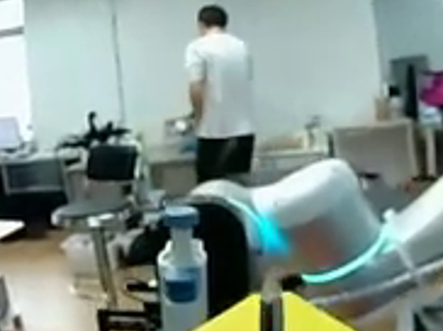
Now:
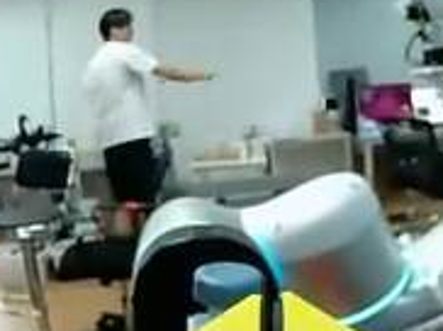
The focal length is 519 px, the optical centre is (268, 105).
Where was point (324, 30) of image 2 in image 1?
[385, 19]
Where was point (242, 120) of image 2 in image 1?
[305, 110]
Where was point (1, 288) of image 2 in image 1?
[72, 275]
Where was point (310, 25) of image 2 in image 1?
[370, 14]
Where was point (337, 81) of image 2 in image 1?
[398, 69]
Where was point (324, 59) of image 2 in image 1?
[386, 47]
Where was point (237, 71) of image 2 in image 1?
[300, 62]
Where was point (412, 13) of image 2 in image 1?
out of view
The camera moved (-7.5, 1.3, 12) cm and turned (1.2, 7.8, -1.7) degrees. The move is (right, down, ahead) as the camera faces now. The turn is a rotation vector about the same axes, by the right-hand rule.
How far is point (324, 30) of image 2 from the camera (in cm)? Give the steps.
Same point in image 1: (385, 19)
Lens distortion: small
With the camera's turn undone = (385, 19) rotated by (-1.2, -7.8, 1.7) degrees = (315, 34)
Parallax in x = 315 - 324 = -9 px, too small to triangulate
Depth: about 519.9 cm
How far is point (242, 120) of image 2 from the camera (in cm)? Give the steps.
Same point in image 1: (305, 110)
Lens distortion: small
With the camera's turn undone = (305, 110) rotated by (-1.2, -7.8, 1.7) degrees = (234, 121)
Parallax in x = 234 - 242 = -8 px, too small to triangulate
Depth: about 500.3 cm
